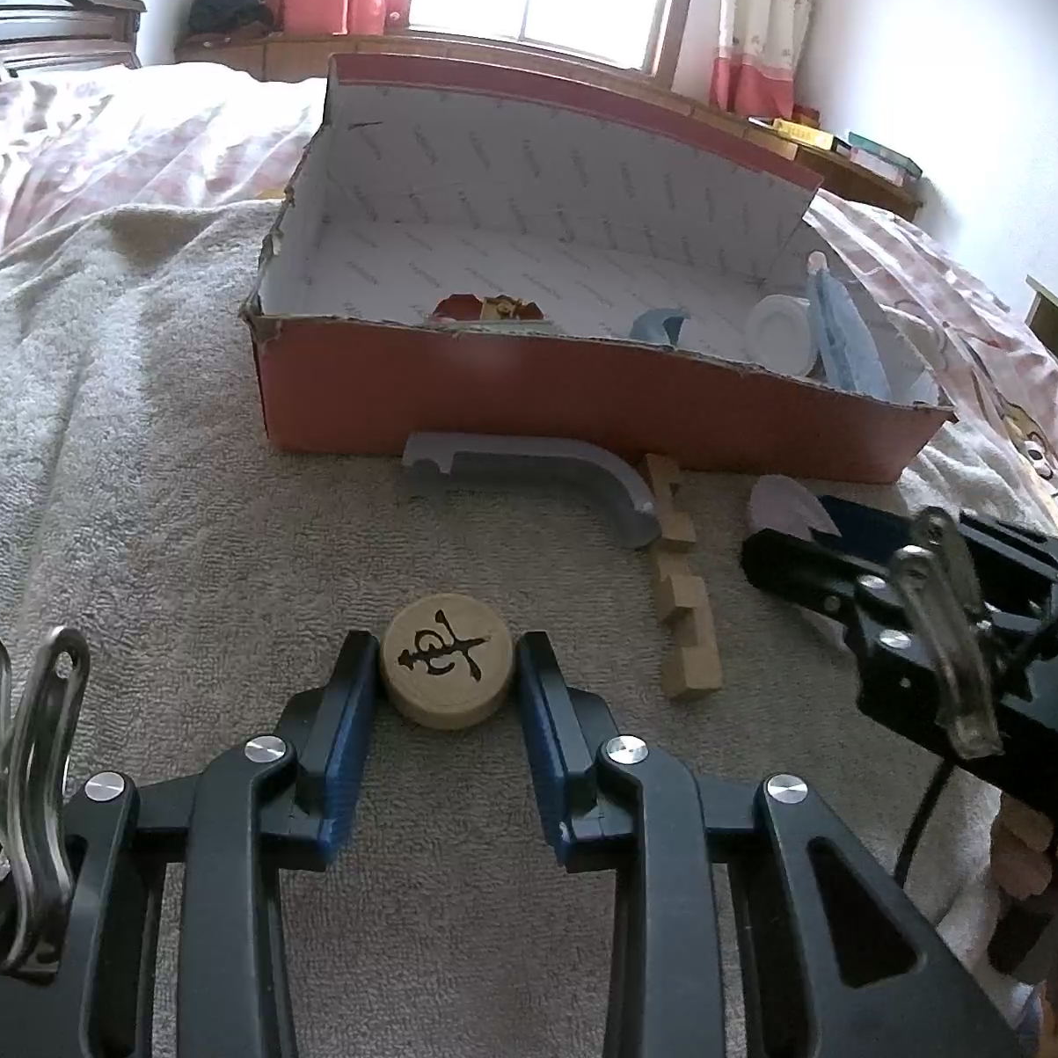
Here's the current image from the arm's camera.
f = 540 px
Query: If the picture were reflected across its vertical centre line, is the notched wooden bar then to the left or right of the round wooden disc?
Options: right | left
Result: left
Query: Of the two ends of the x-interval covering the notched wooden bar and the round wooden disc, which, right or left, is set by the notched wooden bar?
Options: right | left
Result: right
